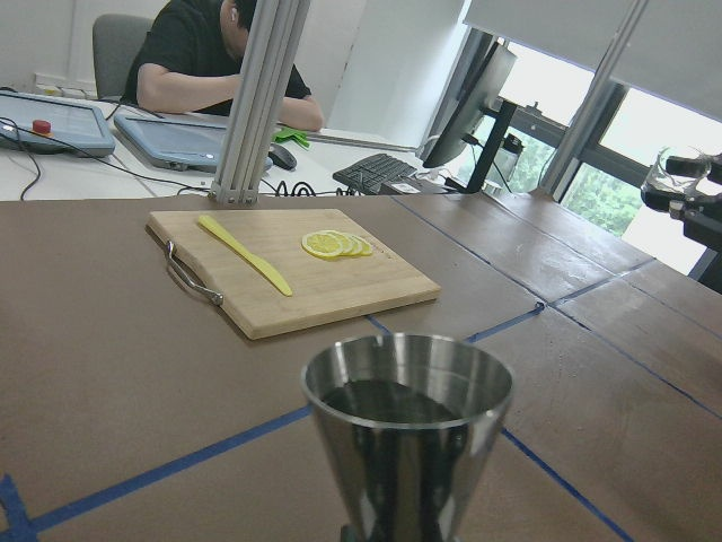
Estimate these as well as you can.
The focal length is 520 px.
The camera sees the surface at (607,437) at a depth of 605 mm.
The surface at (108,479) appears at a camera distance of 346 mm.
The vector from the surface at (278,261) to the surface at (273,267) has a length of 18 mm.
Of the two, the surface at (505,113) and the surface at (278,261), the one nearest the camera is the surface at (278,261).
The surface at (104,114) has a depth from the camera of 1190 mm.
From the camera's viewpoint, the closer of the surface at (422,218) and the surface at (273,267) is the surface at (273,267).
